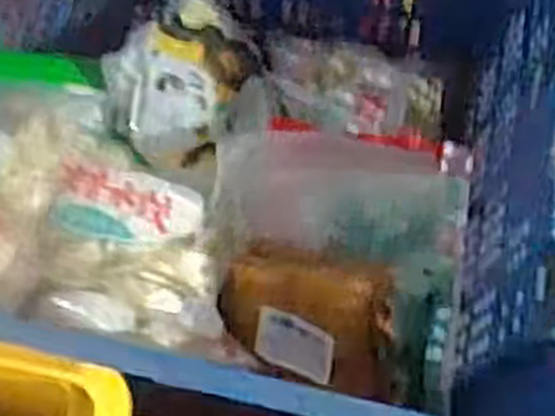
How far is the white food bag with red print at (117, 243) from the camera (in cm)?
71.2
